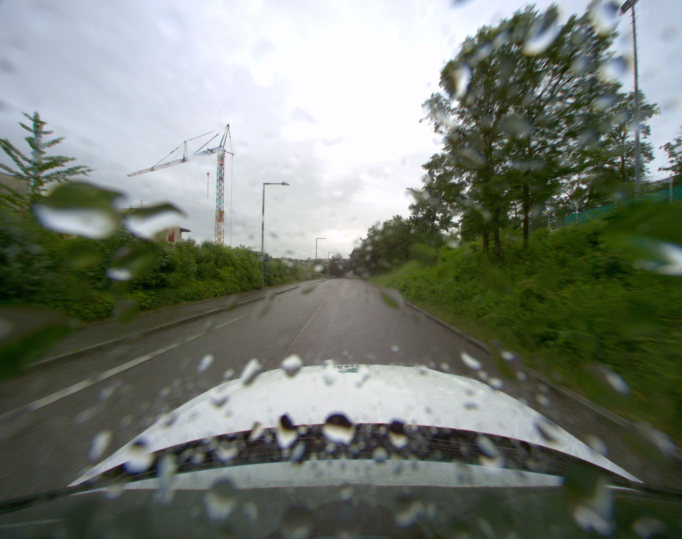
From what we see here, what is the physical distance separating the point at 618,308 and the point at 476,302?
328 centimetres

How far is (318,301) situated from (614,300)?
1056 cm

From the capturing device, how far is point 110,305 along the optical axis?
24.1 feet

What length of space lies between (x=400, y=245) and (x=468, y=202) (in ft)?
90.3

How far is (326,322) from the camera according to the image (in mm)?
7354

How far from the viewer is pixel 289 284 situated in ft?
90.9

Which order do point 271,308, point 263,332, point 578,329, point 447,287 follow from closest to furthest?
point 578,329
point 263,332
point 447,287
point 271,308

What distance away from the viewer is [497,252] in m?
8.91

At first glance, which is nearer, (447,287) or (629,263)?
(629,263)

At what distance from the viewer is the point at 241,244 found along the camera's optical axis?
1765cm

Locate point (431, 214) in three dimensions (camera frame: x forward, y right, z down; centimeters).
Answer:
(1989, 669, -411)

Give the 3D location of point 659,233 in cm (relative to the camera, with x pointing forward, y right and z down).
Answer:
(480, 591, -65)

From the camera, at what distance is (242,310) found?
9937 millimetres

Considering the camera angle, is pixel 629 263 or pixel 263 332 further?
pixel 263 332

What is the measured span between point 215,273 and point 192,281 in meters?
2.15

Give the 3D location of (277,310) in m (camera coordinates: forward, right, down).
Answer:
(9.96, -2.65, 1.63)

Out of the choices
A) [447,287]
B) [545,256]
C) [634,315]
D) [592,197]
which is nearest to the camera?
[634,315]

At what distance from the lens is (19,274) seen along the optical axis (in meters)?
5.47

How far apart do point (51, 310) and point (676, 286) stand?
1196 centimetres

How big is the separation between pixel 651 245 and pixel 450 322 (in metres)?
4.04

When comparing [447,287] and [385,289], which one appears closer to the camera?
[447,287]

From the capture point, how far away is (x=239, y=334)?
6.19m

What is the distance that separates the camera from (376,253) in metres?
50.4
